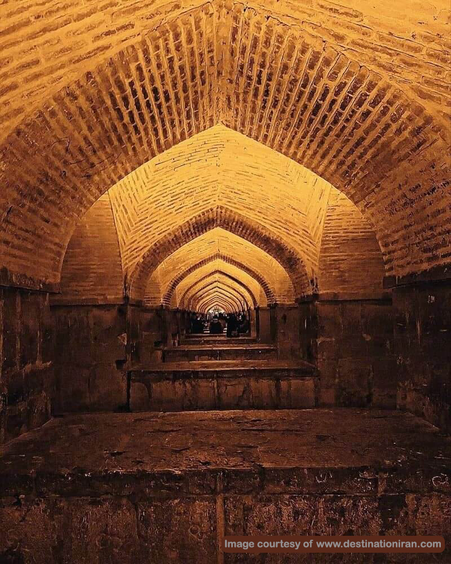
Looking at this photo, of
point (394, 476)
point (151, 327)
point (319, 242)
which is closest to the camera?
point (394, 476)

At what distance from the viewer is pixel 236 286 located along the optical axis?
62.4 feet

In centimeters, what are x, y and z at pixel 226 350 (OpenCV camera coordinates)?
(2, 142, 1033)

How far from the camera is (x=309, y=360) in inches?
311

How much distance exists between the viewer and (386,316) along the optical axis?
23.7ft

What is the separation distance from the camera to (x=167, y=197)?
7.12 meters

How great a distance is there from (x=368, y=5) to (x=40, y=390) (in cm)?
375

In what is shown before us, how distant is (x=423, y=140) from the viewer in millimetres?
3334

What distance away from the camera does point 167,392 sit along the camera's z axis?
292 inches

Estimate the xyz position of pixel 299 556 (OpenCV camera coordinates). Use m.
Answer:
(0.41, 1.54, 2.80)

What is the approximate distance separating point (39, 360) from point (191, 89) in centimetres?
258

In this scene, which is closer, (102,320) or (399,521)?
(399,521)

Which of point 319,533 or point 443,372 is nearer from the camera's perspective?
point 319,533

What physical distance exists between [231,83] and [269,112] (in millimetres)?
391

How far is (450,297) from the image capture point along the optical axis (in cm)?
359

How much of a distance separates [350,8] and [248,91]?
46.1 inches

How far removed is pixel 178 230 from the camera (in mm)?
7848

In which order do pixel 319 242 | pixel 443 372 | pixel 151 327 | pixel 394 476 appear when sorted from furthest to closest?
pixel 151 327 > pixel 319 242 > pixel 443 372 > pixel 394 476

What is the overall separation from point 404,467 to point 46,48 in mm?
3231

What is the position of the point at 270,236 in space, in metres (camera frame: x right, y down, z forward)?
(0.70, -0.71, 7.81)

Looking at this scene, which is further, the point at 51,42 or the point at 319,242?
the point at 319,242

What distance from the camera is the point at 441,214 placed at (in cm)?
356

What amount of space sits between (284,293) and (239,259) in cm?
142
